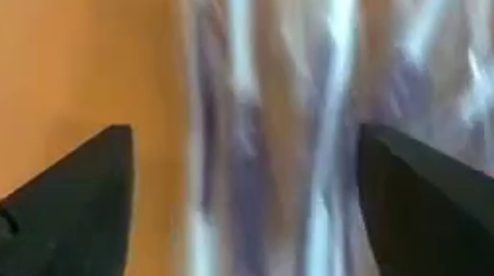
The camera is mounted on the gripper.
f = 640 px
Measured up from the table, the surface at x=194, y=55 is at 0 centimetres.
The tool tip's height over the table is 8 centimetres.
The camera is 19 centimetres above the table.
